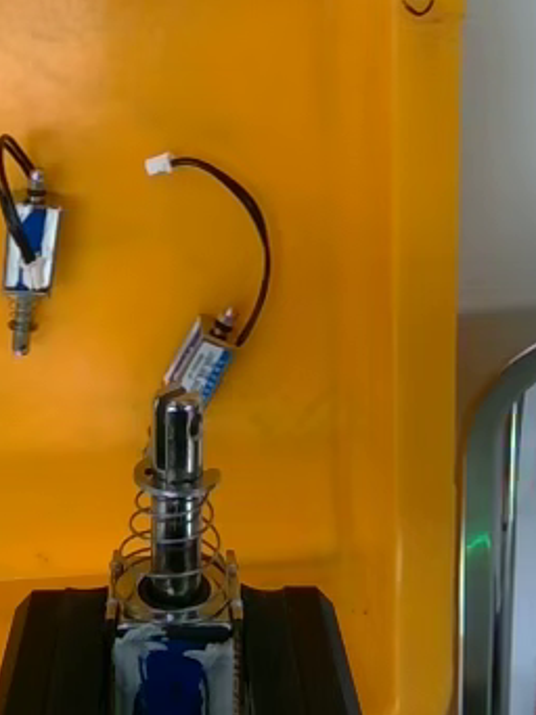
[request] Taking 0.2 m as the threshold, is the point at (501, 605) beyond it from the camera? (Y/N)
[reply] Y
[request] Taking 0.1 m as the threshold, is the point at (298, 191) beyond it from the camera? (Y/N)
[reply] Y
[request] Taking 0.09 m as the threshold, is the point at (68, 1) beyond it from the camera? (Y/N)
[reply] Y
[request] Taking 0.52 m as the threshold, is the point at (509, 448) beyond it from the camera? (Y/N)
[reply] N
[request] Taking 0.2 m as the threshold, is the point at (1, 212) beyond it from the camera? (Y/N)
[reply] Y
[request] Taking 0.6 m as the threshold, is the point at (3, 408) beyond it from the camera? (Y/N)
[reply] N
